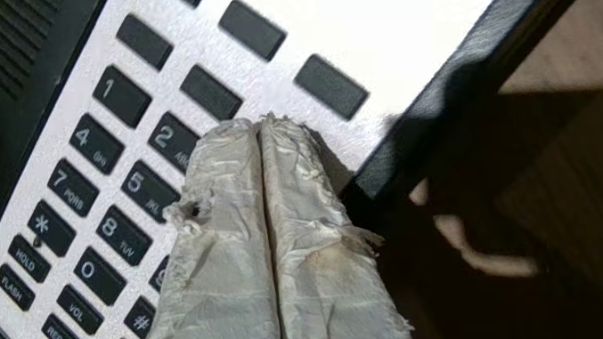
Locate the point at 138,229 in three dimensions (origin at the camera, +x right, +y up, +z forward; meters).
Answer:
(-0.045, -0.016, 0.152)

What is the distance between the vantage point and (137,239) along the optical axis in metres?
0.15

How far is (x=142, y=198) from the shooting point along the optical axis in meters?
0.15

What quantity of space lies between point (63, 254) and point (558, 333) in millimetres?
135

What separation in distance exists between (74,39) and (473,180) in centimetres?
11.4

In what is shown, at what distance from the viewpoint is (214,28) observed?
13.9 centimetres

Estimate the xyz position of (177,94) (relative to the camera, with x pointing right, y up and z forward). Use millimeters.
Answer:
(-32, 19, 144)

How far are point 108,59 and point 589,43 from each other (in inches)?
4.74

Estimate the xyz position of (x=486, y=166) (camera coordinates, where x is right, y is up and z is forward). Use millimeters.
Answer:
(47, 1, 159)

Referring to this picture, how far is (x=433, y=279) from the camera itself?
16.6 cm

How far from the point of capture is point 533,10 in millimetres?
119

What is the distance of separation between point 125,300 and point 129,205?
1.07 inches

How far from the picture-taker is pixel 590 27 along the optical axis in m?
0.15

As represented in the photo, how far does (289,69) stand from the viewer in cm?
13.4

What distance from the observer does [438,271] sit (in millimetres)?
165

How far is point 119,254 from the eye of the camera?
154 millimetres

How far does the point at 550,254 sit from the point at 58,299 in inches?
5.35

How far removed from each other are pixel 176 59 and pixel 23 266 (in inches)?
3.24
